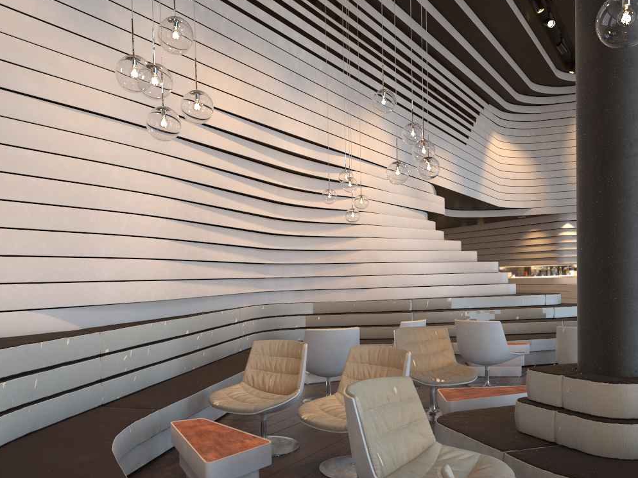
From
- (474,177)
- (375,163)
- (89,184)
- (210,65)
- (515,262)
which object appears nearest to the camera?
(89,184)

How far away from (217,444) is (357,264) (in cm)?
523

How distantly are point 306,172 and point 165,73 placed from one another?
14.2 feet

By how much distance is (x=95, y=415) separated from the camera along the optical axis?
3619 mm

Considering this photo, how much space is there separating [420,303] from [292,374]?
13.8 ft

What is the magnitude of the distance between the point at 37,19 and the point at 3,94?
2.13 feet

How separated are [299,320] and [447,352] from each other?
2934 millimetres

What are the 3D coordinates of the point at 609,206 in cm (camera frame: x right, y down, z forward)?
(147, -16, 292)

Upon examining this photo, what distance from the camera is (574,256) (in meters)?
14.9

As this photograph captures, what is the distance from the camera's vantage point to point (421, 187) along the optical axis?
989 centimetres

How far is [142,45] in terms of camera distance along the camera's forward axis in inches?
188

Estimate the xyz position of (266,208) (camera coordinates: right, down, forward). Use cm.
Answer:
(-61, -35, 668)

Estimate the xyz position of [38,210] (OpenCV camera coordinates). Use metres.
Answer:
(-1.91, -0.19, 3.86)

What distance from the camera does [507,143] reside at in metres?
14.5

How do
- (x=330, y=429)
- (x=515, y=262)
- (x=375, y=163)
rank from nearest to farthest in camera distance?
(x=330, y=429), (x=375, y=163), (x=515, y=262)

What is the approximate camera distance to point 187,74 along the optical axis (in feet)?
17.1

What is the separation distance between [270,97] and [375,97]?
2.47 m

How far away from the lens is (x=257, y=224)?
21.5 ft

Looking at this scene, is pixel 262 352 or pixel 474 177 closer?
pixel 262 352

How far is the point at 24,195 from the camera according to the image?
378cm

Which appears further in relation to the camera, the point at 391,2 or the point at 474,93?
the point at 474,93

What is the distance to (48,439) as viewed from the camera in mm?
3051

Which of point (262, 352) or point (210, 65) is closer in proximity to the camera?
point (262, 352)
